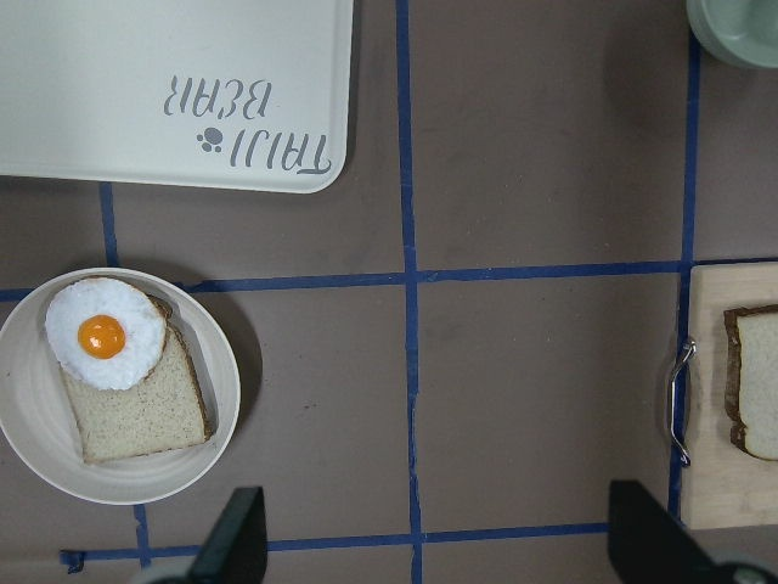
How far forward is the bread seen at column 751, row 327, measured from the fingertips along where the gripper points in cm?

30.2 centimetres ahead.

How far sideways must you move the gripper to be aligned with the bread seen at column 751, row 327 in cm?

Probably 28.1 centimetres to the right.

